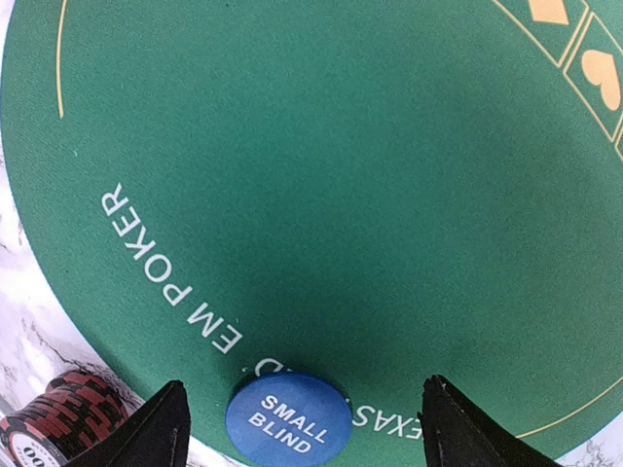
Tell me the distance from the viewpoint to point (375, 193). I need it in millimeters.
107 mm
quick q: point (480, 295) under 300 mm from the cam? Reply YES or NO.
YES
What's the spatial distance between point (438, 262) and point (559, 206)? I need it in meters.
0.061 m
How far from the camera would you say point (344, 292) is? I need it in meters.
0.110 m
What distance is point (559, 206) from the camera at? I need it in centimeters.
10.9 cm
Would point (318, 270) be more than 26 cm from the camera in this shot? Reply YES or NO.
NO
